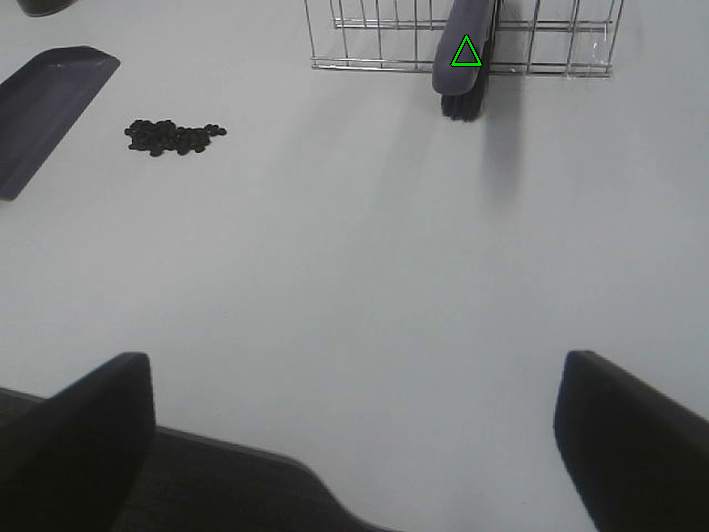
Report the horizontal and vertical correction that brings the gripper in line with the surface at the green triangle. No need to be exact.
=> 8 cm right, 6 cm up.
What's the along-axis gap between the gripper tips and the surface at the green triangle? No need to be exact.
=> 27 cm.
